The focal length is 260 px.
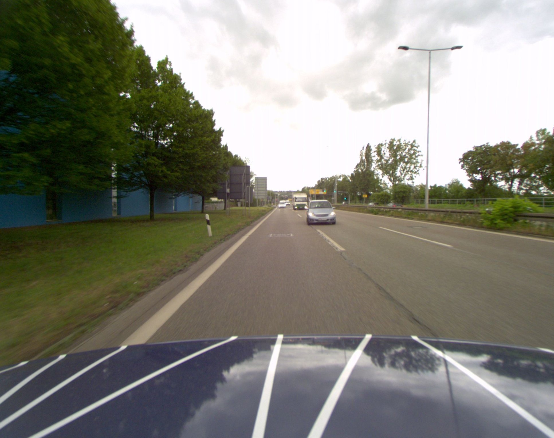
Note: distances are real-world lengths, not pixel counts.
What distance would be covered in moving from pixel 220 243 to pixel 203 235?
218cm

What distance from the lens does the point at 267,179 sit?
2661 inches

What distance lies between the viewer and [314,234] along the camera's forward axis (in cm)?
1257

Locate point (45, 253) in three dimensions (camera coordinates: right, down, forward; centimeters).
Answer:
(-740, 108, 852)

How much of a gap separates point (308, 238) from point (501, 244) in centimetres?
660

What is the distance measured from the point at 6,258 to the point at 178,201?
101 ft

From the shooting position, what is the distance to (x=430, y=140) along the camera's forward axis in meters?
16.8

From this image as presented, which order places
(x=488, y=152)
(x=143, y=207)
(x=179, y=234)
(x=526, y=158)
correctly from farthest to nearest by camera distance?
(x=488, y=152)
(x=526, y=158)
(x=143, y=207)
(x=179, y=234)

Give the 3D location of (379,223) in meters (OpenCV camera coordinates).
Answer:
(6.49, 0.26, 16.52)

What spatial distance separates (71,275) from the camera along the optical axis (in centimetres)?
622

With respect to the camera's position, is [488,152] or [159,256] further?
[488,152]

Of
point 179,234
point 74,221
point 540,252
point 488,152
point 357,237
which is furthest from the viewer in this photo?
point 488,152

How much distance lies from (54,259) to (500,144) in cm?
5022

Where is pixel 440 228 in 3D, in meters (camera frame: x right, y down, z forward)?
(8.27, 0.45, 13.10)

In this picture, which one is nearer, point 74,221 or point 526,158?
point 74,221

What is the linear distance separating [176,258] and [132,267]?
1183mm

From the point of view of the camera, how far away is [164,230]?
14.5 meters

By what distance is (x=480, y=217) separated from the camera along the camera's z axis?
12.2 m

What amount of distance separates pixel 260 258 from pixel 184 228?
28.7 feet

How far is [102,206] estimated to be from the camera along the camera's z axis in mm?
22071

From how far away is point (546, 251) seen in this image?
23.9 feet

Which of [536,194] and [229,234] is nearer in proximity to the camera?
[229,234]

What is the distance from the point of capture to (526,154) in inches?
1447
